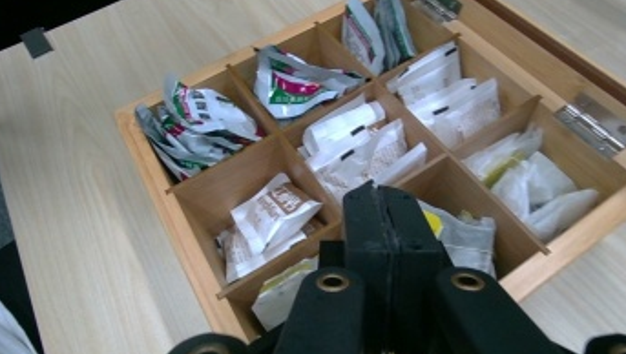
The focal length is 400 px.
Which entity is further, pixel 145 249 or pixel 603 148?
pixel 145 249

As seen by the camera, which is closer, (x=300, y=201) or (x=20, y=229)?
(x=300, y=201)

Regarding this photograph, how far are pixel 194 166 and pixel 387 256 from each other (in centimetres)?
18.0

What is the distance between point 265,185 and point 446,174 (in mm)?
115

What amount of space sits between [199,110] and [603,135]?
232mm

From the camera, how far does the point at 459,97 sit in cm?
24.4

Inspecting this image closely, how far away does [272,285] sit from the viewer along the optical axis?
0.20 metres

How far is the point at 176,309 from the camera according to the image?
265 mm

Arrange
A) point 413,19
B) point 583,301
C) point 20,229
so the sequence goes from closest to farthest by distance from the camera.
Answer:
1. point 583,301
2. point 413,19
3. point 20,229

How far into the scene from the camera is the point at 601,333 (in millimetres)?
222

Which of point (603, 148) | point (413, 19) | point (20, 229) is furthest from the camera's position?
point (20, 229)

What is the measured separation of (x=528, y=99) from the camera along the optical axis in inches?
9.09

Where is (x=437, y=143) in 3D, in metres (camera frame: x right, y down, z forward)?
(0.069, -0.019, 0.216)

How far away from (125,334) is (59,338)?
45 mm

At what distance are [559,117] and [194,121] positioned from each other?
0.21 meters

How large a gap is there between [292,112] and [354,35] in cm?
7.0

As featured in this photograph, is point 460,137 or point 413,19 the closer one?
point 460,137

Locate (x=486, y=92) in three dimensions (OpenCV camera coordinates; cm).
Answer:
(11.0, -5.4, 24.5)

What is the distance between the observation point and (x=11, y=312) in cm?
32.8

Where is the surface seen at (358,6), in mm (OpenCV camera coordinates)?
(31, -115, 270)

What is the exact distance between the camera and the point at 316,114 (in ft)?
0.79

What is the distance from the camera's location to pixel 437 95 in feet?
0.85

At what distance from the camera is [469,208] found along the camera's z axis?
0.704ft
